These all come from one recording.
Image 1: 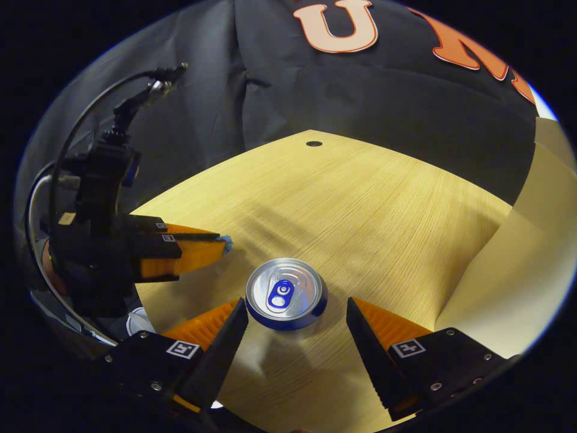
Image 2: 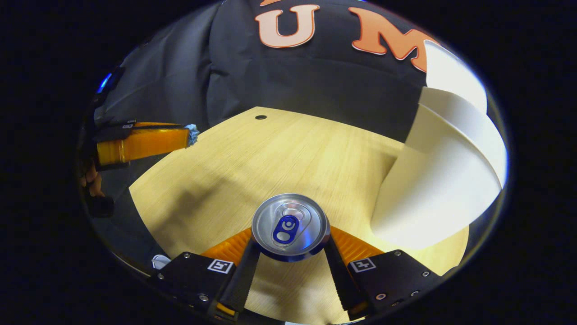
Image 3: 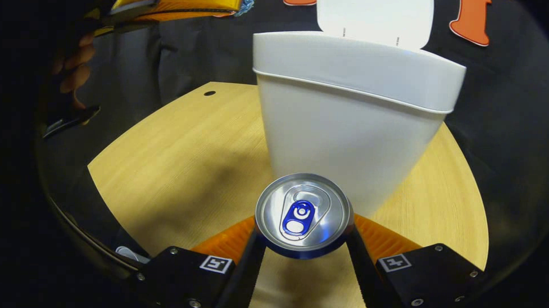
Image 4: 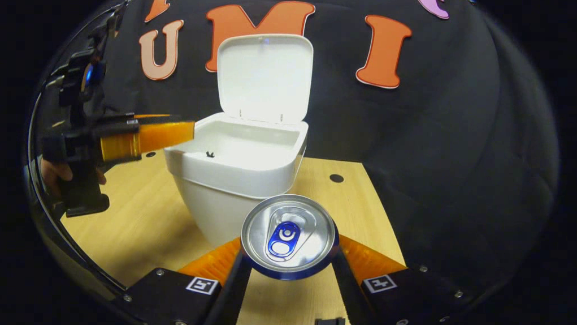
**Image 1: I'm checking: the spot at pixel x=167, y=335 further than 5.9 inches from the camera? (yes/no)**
no

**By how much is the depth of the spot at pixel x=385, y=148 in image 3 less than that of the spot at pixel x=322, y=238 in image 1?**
6.0 inches

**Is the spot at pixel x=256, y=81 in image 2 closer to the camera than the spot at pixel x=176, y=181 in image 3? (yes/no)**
no

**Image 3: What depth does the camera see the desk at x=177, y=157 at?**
16.5 inches

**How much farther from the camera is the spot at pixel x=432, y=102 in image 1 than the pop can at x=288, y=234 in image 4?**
5.7 inches

